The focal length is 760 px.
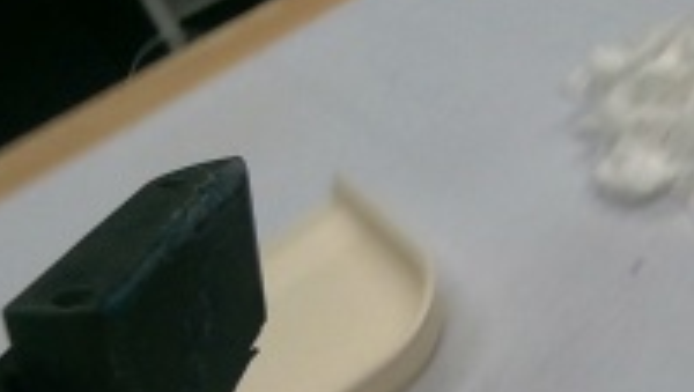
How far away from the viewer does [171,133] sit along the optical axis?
1.263 ft

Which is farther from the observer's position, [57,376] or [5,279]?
[5,279]

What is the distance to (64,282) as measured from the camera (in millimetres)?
80

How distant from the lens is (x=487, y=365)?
0.219 m

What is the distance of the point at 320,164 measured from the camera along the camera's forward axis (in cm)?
32.6

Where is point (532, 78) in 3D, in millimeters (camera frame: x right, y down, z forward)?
(82, -52, 326)

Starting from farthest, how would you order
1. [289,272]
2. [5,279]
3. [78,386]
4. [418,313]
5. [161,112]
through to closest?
[161,112] → [5,279] → [289,272] → [418,313] → [78,386]

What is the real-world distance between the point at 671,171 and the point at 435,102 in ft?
0.378

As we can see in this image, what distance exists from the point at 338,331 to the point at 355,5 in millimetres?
237

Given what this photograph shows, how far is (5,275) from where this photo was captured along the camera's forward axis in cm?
33.7

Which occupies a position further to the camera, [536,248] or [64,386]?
[536,248]

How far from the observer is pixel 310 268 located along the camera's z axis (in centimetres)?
27.9

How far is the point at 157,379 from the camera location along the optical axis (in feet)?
0.263

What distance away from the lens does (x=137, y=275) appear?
79 millimetres

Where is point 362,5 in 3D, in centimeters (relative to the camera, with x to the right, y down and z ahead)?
(1.1, -10.5, 43.1)

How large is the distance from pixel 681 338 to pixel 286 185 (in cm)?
17.6

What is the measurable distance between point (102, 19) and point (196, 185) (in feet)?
5.742

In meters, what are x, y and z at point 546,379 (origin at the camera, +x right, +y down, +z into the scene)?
(0.057, 0.053, 0.209)

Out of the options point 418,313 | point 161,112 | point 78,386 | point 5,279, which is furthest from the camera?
point 161,112

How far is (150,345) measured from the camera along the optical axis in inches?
3.14

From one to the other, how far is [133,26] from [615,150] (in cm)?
162.0

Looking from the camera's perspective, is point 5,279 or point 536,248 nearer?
point 536,248

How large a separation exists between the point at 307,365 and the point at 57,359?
0.174 metres
